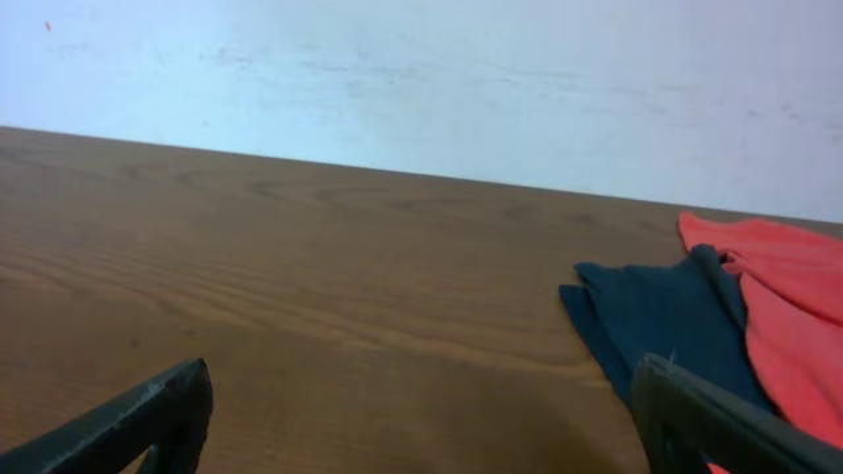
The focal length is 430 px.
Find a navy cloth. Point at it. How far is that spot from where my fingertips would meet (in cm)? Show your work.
Where the fingertips would meet: pixel (416, 392), depth: about 9.5 cm
Navy cloth: pixel (665, 311), depth: about 35.0 cm
Forward = object depth - fingertip depth = 35.0 - 9.5 = 25.5 cm
Right of the fingertips: about 20.5 cm
Down from the fingertips: about 2.8 cm
Distance = sqrt(forward^2 + right^2 + down^2) = sqrt(25.5^2 + 20.5^2 + 2.8^2) = 32.8 cm
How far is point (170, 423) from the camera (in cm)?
8.1
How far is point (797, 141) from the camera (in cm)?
50.6
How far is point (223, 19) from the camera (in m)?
0.559
